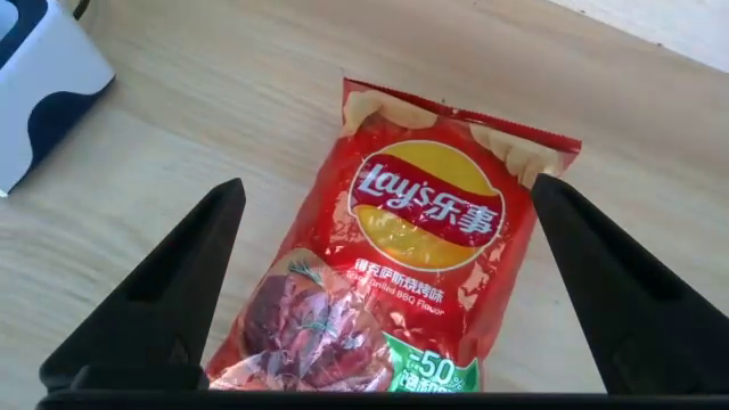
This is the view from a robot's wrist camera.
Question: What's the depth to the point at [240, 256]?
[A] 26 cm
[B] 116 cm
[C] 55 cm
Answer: [A]

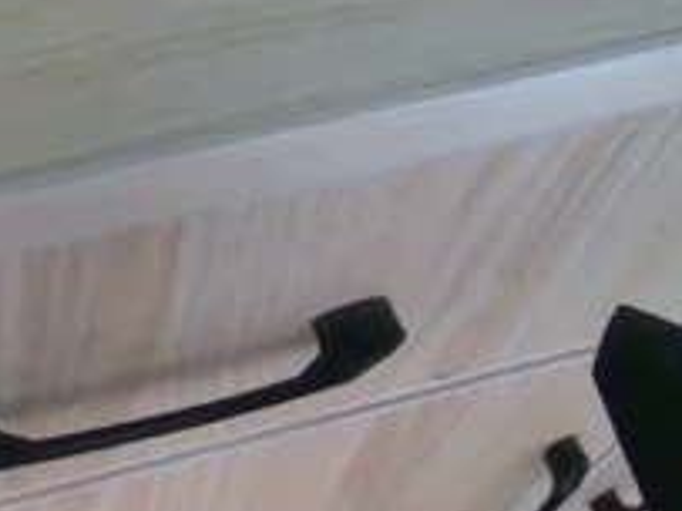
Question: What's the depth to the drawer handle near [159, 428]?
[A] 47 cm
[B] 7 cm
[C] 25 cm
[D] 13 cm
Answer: [C]

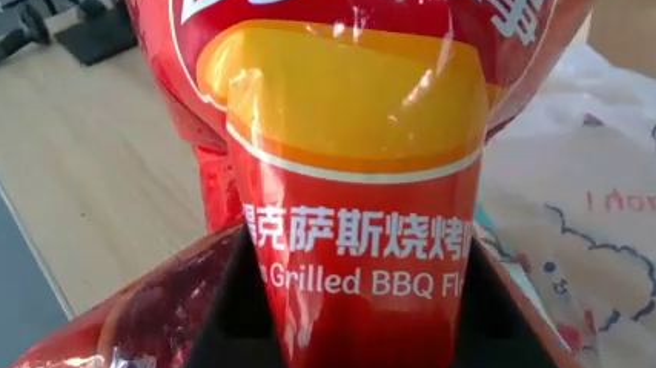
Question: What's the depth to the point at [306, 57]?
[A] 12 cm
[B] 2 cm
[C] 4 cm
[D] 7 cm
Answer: [D]

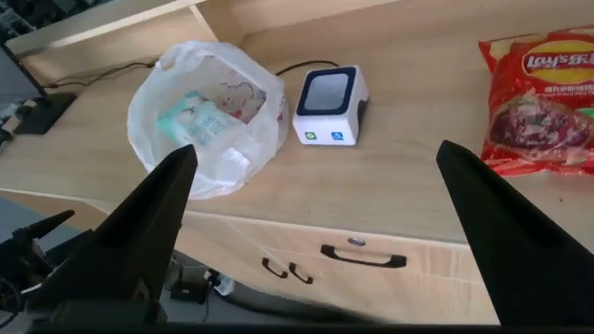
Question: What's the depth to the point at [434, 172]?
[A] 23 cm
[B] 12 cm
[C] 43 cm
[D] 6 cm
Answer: [C]

